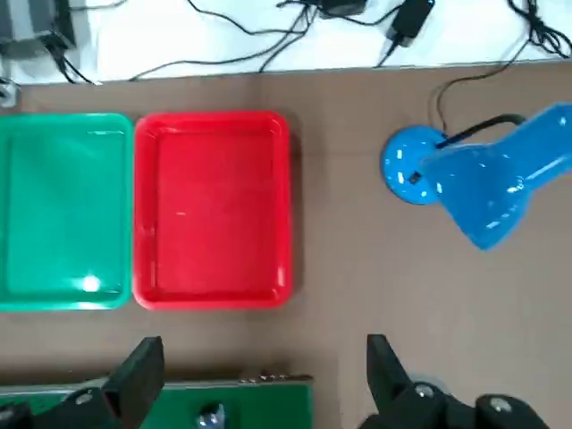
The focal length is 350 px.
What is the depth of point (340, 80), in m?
0.63
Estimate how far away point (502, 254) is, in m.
0.60
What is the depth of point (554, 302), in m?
0.59
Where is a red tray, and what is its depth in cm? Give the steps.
Position in the image: (213, 239)
Edges: (210, 113), (213, 309)
Size in pixels = √((213 - 210)² + (309 - 113)²) = 196 px
Real size ≈ 32.8 cm
Depth = focal length × real size / size in pixels = 350 × 32.8 / 196 = 58.6 cm
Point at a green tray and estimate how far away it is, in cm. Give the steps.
Position in the image: (66, 164)
Edges: (66, 114), (66, 308)
Size in pixels = 308 - 114 = 194 px
Real size ≈ 32.9 cm
Depth = focal length × real size / size in pixels = 350 × 32.9 / 194 = 59.4 cm
